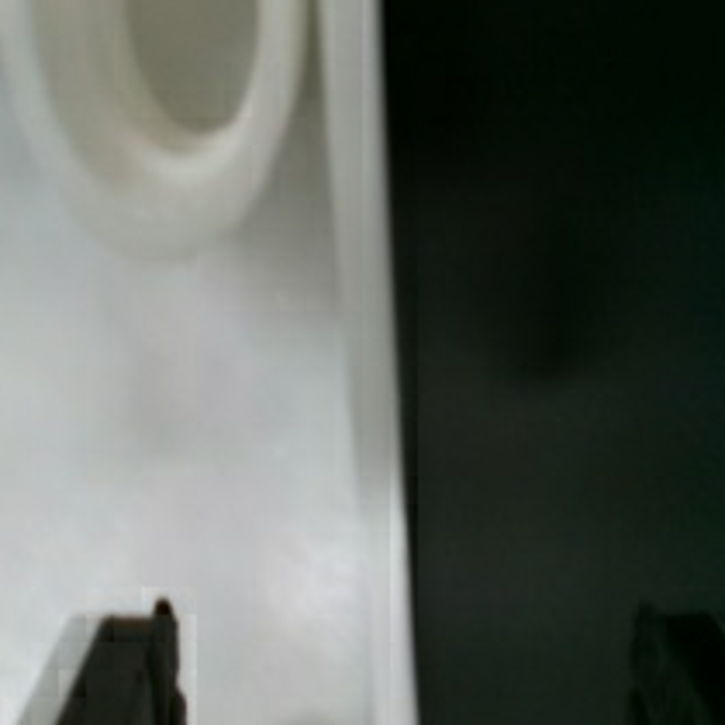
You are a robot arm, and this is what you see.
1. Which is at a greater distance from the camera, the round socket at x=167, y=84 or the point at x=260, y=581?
point at x=260, y=581
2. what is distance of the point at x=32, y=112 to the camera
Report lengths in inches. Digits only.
3.6
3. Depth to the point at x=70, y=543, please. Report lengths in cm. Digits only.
11.4
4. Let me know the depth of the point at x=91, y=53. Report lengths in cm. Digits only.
9.1
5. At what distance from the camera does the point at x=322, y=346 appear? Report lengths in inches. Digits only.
4.2
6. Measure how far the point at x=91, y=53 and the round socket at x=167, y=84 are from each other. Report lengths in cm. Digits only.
1.2
